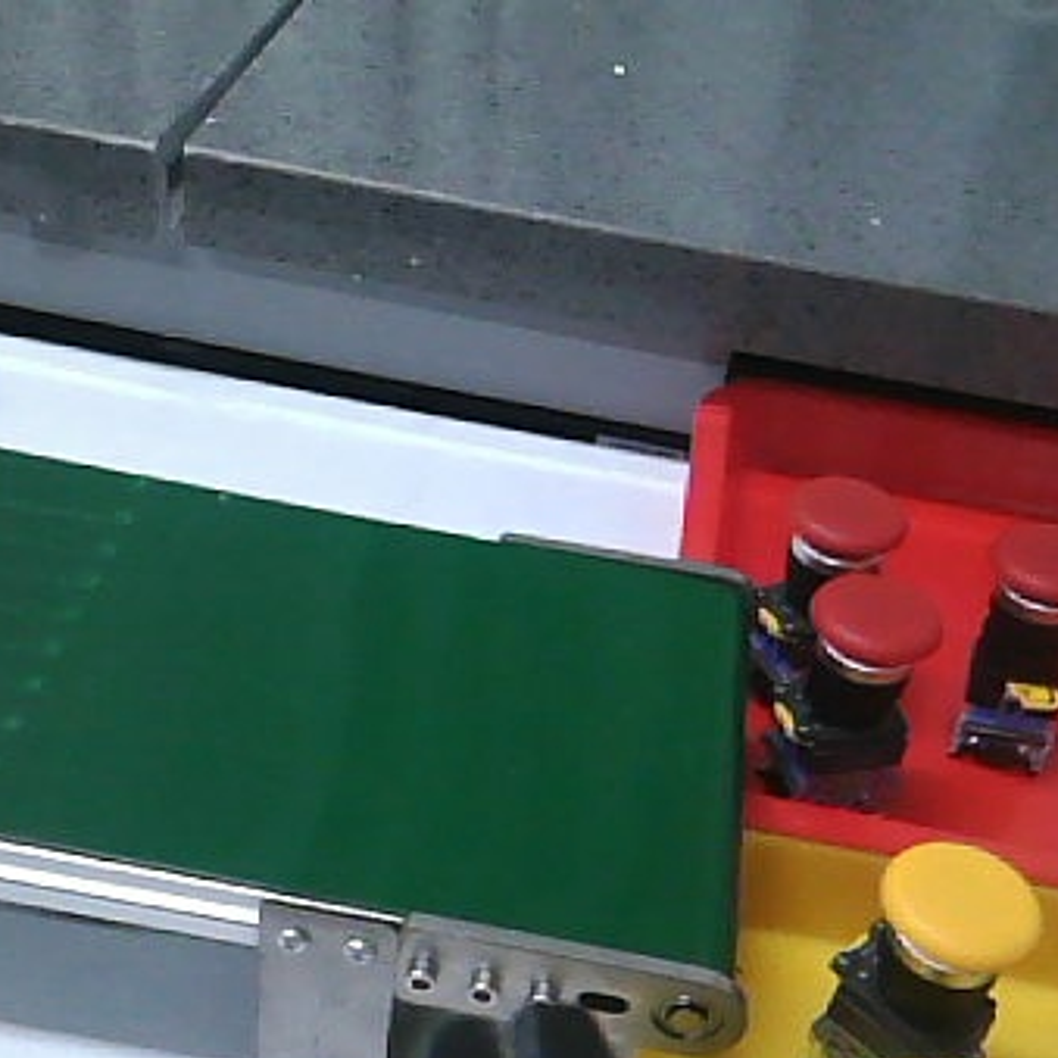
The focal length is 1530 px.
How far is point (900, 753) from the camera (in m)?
0.466
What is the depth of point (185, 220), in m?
0.594
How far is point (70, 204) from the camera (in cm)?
59.5
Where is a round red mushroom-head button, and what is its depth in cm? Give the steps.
Pixel: (872, 622)
Edges: (816, 624), (940, 624)
Size in pixels = 940 - 816 = 124 px
Real size ≈ 3.5 cm
Distance from the camera = focal length * real size / size in pixels = 1530 * 3.5 / 124 = 43.2 cm
